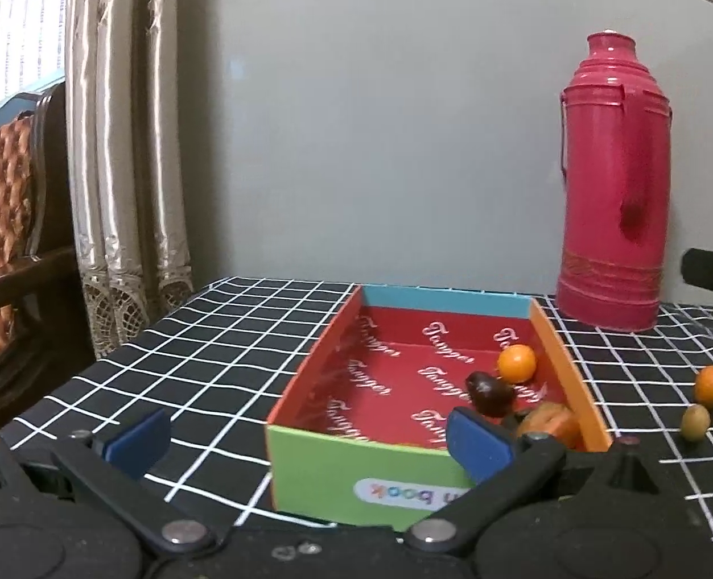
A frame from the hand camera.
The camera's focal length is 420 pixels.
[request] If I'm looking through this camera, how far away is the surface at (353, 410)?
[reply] 29.7cm
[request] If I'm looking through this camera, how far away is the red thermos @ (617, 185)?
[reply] 39.8cm
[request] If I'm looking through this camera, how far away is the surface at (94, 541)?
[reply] 4.6cm
